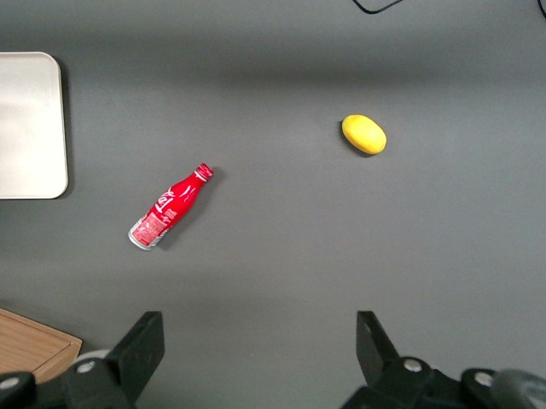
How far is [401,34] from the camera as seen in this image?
566 millimetres

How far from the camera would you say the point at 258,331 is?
62.2cm

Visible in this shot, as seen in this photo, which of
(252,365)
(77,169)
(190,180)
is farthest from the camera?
(252,365)

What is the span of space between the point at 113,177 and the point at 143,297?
0.219m

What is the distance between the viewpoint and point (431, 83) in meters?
0.573

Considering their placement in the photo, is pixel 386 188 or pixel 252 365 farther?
pixel 252 365

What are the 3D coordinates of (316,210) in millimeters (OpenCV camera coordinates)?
(66, 14, 593)

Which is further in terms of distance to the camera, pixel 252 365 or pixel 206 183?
pixel 252 365

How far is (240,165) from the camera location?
1.910 ft

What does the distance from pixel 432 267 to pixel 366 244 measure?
0.128 meters

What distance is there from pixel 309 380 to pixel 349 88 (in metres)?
0.535

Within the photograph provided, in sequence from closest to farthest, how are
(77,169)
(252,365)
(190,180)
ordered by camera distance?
1. (190,180)
2. (77,169)
3. (252,365)

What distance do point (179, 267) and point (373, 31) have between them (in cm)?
52.1

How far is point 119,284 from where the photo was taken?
60.4 centimetres

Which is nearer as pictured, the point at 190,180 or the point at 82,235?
the point at 190,180

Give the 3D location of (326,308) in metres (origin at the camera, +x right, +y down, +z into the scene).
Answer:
(0.088, 0.194, 0.617)

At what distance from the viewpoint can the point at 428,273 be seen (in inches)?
24.09

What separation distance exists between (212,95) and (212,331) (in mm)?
422

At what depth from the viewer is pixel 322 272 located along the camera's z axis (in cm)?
60.8

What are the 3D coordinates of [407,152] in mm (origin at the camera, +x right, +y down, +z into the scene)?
(222, -86, 583)

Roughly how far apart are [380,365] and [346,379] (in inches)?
24.11

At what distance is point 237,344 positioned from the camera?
0.625 meters

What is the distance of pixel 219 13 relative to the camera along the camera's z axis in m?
0.556
